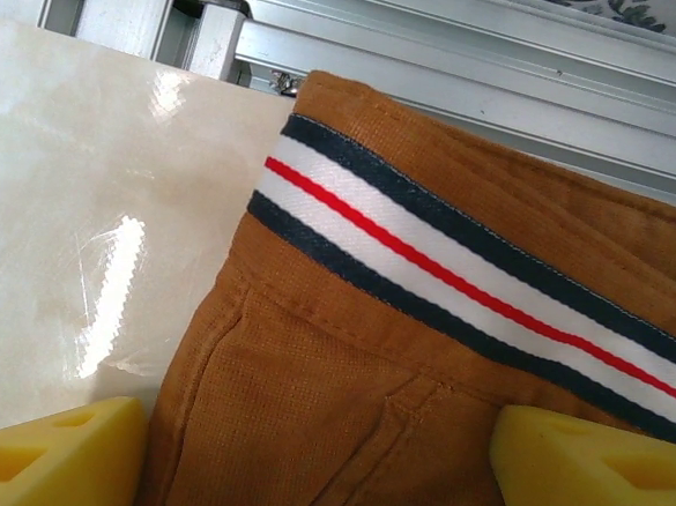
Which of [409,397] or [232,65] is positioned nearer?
[409,397]

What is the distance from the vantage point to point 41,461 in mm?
64

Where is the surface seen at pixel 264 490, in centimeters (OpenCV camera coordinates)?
(-1.4, 4.6, 8.6)

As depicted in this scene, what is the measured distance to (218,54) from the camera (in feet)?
0.367

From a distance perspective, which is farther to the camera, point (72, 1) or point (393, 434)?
point (72, 1)

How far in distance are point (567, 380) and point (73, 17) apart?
14.7 cm

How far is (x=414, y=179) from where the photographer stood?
0.282 feet

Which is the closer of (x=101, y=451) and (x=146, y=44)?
(x=101, y=451)

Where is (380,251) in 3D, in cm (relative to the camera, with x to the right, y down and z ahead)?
(0.8, 0.0, 8.7)

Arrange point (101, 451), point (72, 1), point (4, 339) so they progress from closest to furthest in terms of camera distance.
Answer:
point (101, 451), point (4, 339), point (72, 1)

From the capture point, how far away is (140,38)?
0.112 m

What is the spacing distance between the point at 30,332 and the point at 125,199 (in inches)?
1.39

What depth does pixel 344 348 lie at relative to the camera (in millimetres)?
87

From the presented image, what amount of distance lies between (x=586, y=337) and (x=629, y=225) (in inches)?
1.01

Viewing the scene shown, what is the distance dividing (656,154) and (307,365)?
0.106 metres

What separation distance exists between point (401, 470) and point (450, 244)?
0.148ft

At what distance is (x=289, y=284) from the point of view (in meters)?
0.086

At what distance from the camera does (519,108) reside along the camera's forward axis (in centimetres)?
11.7

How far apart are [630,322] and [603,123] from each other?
0.183 feet

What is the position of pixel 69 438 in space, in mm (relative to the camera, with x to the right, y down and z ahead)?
(-44, 30, 71)

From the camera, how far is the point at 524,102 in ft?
0.385

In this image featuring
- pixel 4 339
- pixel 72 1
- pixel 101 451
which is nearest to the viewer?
pixel 101 451

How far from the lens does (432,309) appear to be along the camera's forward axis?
0.089m
